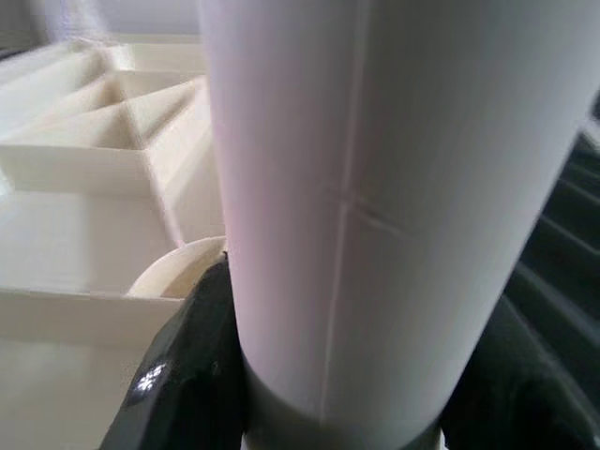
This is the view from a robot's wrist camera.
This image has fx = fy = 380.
Query: Give the depth of the spot at pixel (251,426) relative to the camera.
Result: around 6.5 centimetres
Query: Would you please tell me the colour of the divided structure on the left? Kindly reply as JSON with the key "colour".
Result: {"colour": "cream"}
Query: Give the range difference of the spot at pixel (431,434) relative to the spot at pixel (527,37).
Result: around 2.2 centimetres
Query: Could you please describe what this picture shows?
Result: A smooth, pale cylindrical object with a thin seam line fills the middle of the view between dark gripper parts, with a cream-coloured structure divided into compartments on the left and a dark ridged surface on the right.
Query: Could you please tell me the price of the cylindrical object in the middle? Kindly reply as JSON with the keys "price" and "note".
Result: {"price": null, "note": "The price cannot be told from the photo."}
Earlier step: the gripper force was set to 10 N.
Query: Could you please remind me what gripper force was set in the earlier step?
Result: The gripper force was set to 10 N.
Query: Judging by depth only, is the spot at pixel (277,423) nearer to the viewer than the spot at pixel (538,29)? (yes/no)
Result: no
Query: Along the viewing direction, how far away is the point at pixel (375,187)?
Result: around 4.8 centimetres
